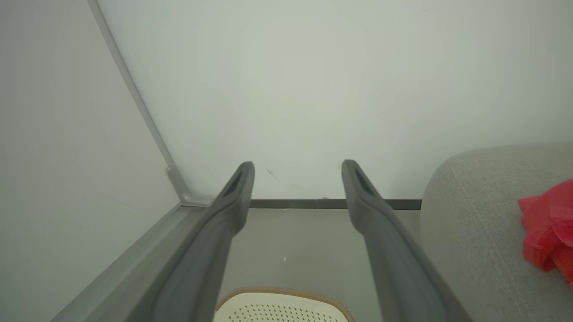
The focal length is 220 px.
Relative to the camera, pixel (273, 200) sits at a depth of 88.3 centimeters.
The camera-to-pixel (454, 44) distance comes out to 47.3 centimeters.
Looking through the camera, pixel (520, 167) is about 31.5 centimeters away.
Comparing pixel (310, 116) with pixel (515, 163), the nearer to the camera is pixel (515, 163).
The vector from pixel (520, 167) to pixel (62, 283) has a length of 105.1 centimeters.
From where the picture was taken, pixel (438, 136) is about 58.5 centimeters away.
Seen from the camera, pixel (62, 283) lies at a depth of 58.0 centimeters.
